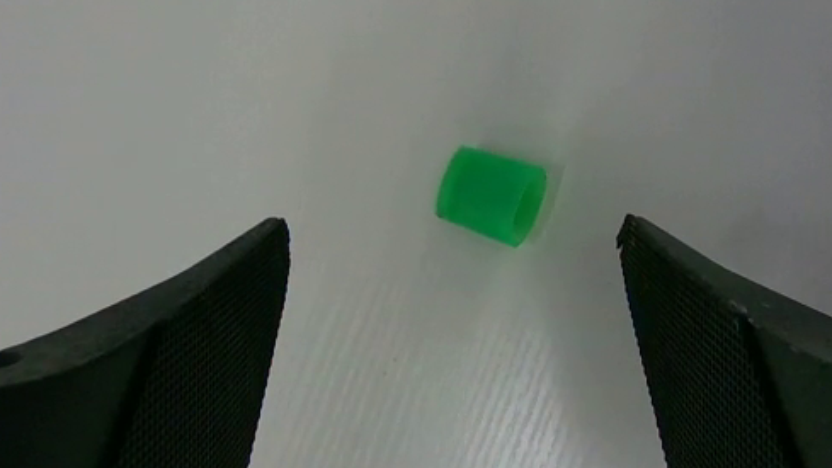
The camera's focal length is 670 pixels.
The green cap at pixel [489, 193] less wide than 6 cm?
Yes.
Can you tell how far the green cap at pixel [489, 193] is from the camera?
21.1 cm.
